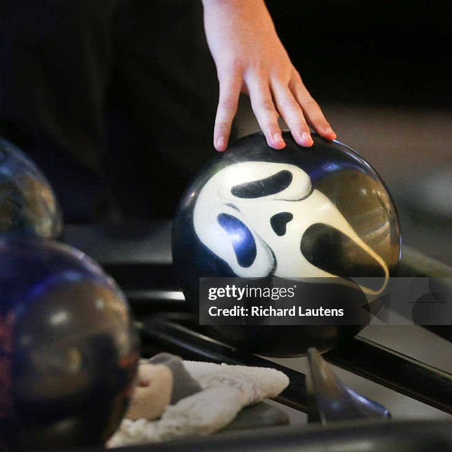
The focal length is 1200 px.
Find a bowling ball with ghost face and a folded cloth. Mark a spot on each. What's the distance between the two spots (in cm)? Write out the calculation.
Bowling ball with ghost face: at (287, 230), depth ≈ 112.9 cm
Folded cloth: at (205, 403), depth ≈ 106.0 cm
Offset in the image plane ≈ 17.2 cm
Depth offset = 112.9 - 106.0 = 6.9 cm
Distance = sqrt(offset in the image plane^2 + depth offset^2) = sqrt(17.2^2 + 6.9^2) = 18.5 cm
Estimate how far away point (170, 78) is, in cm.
171.9
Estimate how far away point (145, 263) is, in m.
1.43
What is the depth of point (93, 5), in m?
1.59
